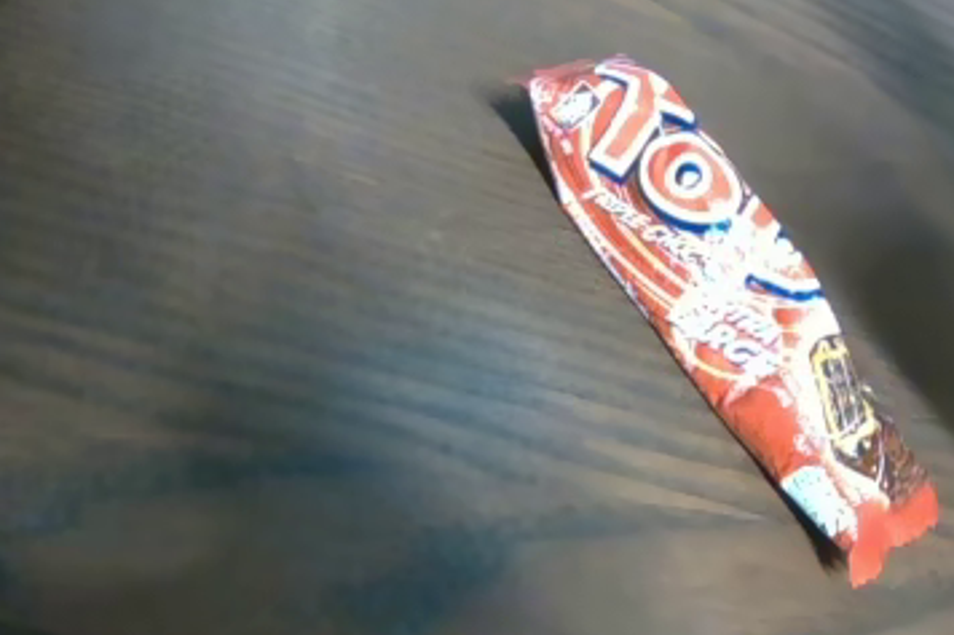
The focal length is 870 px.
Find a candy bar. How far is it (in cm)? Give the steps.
Location: (727, 306)
Edge pixels: (560, 67), (913, 539)
Apparent size = sqrt((913 - 560)**2 + (539 - 67)**2) = 589 px
Actual size ~ 16.2 cm
Distance = focal length * actual size / apparent size = 870 * 16.2 / 589 = 23.9 cm
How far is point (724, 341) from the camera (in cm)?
23.4
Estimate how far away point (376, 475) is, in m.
0.20
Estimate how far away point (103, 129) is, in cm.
20.4
